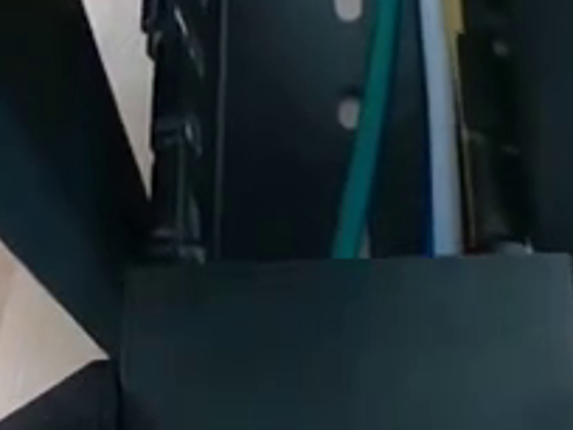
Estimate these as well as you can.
**Question:** Give me the depth of the surface at [391, 226]. Answer in a sentence.
**Answer:** It's roughly 124 mm from the lens.

**Question:** The surface at [324, 378] from the surface at [63, 150], distance? Answer in a sentence.
**Answer:** The distance is about 43 mm.

**Question:** Roughly how far is the surface at [512, 352] from the surface at [459, 375] in the actual scene? Tell me briefly.
**Answer:** Straight line: 6 mm.

**Question:** Estimate the distance from the camera to the surface at [324, 378]. Answer in a sentence.
**Answer:** It's 92 mm away.

**Question:** Depth comparison between the surface at [63, 150] and the surface at [9, 341]: which is farther? Answer in a sentence.
**Answer:** The surface at [9, 341] is further away.

**Question:** Taking depth into account, what's the distance between the surface at [9, 341] and the surface at [391, 226]? Tell me briefly.
**Answer:** Best guess: 70 mm.

**Question:** Could you estimate how far the surface at [459, 375] is from the camera? Tell me briefly.
**Answer:** Looks like 92 mm.

**Question:** Estimate depth: the surface at [512, 352]. Answer in a sentence.
**Answer:** The surface at [512, 352] sits about 92 mm away.

